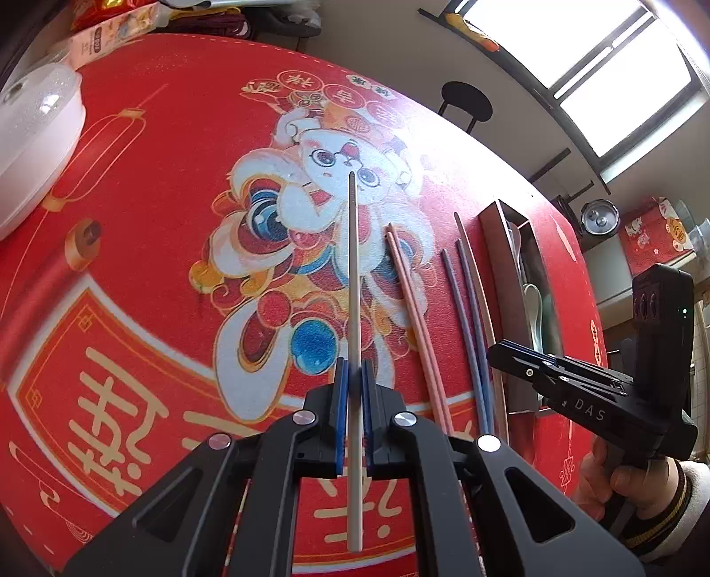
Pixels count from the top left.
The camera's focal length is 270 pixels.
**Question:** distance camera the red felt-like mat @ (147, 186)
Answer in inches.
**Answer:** 7 in.

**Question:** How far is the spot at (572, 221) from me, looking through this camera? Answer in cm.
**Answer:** 105 cm.

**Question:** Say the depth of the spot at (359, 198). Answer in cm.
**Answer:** 26 cm.

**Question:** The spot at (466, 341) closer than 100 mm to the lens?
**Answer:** No.

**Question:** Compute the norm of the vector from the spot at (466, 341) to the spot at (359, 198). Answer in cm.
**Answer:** 18 cm.

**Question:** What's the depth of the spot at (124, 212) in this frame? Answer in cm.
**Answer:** 16 cm.

